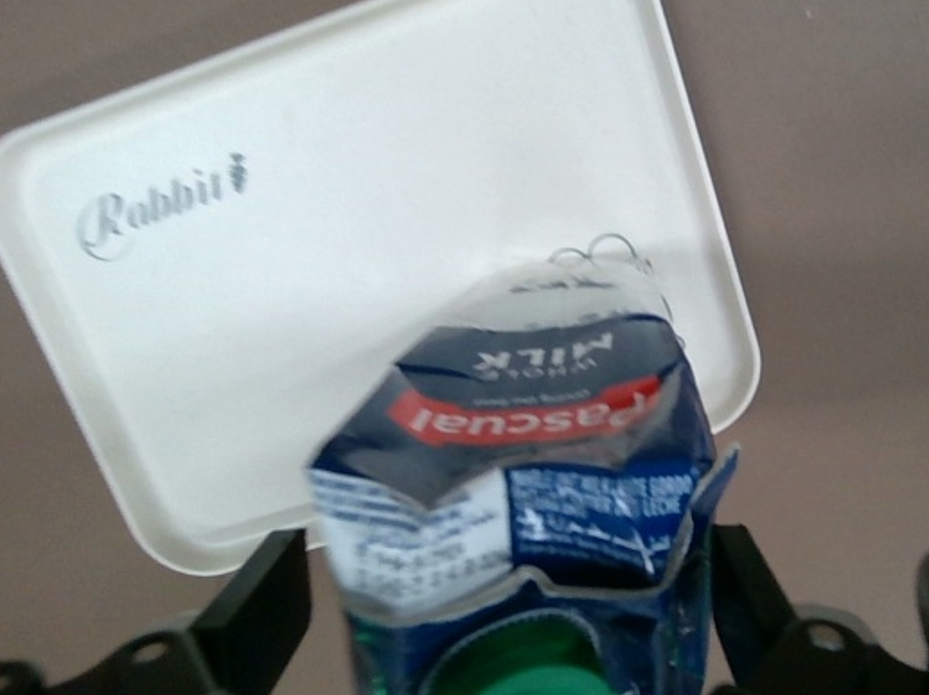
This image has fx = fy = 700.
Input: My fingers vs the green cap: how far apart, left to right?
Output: 0.6 cm right
